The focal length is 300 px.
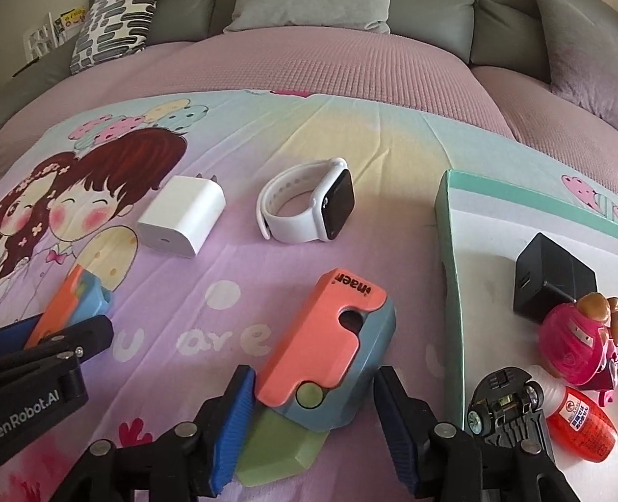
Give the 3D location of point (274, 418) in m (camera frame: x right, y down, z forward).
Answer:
(-0.013, 0.061, 0.098)

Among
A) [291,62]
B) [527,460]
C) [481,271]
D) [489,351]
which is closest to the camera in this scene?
[527,460]

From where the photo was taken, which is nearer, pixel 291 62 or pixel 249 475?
pixel 249 475

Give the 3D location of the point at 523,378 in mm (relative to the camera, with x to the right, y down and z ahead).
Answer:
(91, 50, 95)

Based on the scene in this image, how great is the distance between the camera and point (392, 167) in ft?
0.702

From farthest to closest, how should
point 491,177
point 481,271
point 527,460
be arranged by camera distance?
1. point 491,177
2. point 481,271
3. point 527,460

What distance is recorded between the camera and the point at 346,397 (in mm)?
101

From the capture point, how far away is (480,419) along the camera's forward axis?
3.44 inches

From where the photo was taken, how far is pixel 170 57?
0.526 metres

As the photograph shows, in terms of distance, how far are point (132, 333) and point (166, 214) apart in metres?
0.069

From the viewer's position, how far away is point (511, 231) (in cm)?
17.4

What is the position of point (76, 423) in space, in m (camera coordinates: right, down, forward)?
(-0.126, 0.085, 0.105)

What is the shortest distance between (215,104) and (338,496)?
0.353 meters

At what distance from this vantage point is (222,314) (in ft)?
0.484

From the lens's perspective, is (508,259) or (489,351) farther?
(508,259)

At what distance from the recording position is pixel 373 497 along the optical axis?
92 millimetres

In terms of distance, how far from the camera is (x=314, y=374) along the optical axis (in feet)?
0.349

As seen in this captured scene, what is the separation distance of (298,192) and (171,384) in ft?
0.441

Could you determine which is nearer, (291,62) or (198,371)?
(198,371)

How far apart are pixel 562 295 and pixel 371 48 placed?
533 millimetres

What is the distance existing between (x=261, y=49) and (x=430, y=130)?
1.272 ft

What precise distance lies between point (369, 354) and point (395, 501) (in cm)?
6.8

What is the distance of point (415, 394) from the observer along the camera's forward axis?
12.0cm
